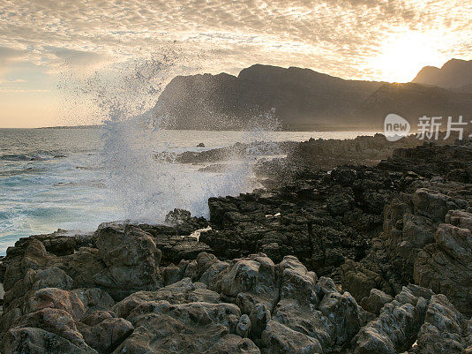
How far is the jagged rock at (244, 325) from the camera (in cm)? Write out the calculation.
Edge pixels: (244, 314), (244, 337)
Real size ≈ 31.3 cm
Size in the image = 337 − 314 = 23 px
Focal length ≈ 350 px
Distance from the camera = focal length × real size ÷ size in the image = 350 × 31.3 ÷ 23 = 476.3 cm
